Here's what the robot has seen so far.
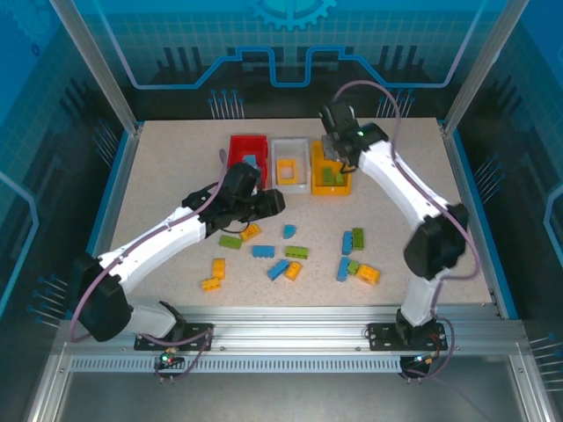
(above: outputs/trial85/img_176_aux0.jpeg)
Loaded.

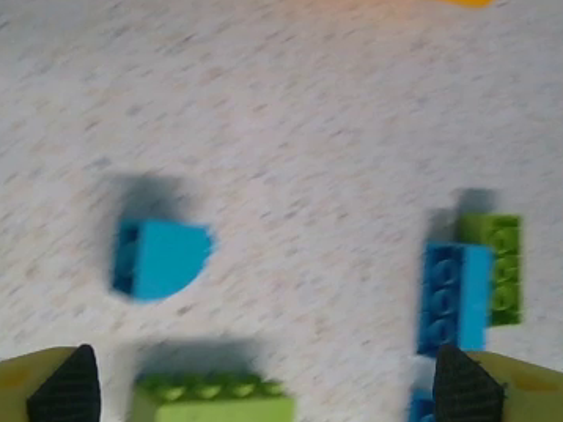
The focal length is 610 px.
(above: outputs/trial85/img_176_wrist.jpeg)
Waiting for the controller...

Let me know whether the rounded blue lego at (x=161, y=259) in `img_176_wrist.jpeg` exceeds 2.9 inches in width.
no
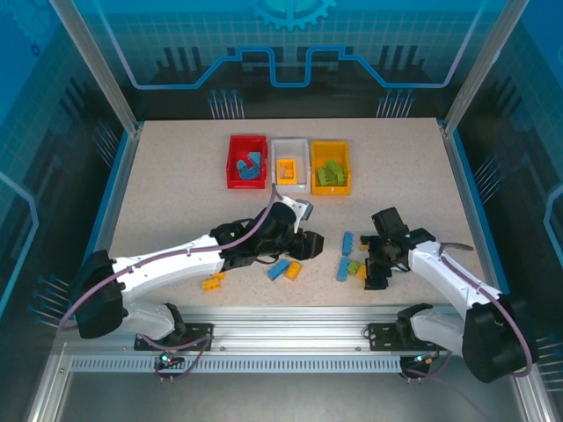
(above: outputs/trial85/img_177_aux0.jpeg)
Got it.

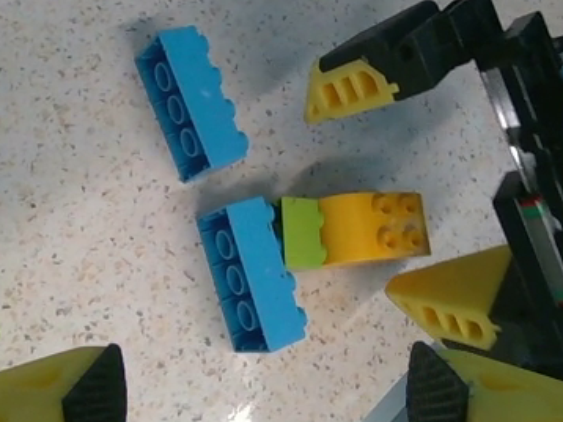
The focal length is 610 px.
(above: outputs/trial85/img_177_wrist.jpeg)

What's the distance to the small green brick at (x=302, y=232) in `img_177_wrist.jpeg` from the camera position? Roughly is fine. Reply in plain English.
The small green brick at (x=302, y=232) in `img_177_wrist.jpeg` lies at roughly 11 inches from the camera.
